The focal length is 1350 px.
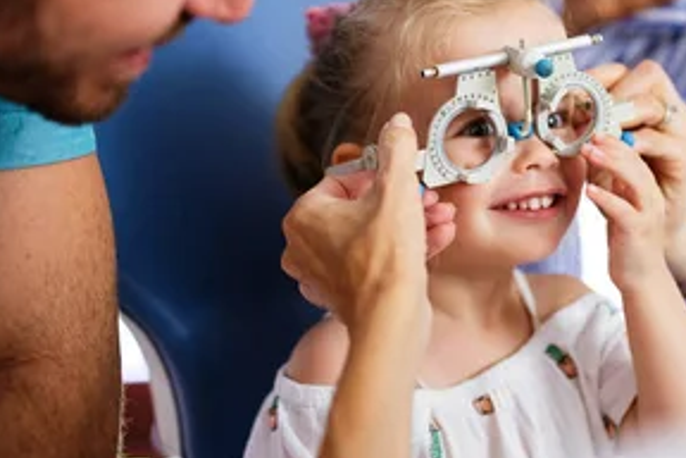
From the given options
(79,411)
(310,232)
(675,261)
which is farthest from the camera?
(675,261)

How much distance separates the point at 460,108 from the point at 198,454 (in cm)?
50

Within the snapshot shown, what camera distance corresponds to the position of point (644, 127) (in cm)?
104

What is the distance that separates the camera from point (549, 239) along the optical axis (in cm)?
104

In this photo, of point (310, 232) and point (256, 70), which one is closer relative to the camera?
point (310, 232)

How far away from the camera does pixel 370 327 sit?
0.70m

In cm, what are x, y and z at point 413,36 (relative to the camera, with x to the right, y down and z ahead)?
(5, -15, 104)

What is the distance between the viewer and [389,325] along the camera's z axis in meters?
0.70

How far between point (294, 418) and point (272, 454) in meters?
0.03

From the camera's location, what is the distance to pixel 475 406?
108 centimetres

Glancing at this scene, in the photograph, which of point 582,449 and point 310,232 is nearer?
point 310,232

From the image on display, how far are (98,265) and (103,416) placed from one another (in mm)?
109

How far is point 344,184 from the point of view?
0.91m

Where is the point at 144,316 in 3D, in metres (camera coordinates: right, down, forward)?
(-0.18, 0.08, 1.23)

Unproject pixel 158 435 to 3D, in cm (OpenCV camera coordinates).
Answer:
(-18, 20, 137)

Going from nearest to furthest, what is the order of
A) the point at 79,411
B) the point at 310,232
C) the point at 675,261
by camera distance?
the point at 310,232
the point at 79,411
the point at 675,261

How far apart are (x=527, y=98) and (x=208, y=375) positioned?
447mm

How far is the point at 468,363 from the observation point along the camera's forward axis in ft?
3.67

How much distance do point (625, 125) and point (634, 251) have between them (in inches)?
3.8

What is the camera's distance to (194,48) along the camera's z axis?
1.19 metres

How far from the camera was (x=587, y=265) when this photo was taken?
132cm

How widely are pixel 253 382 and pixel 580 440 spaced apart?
32 centimetres

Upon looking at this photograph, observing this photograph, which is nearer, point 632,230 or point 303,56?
point 632,230
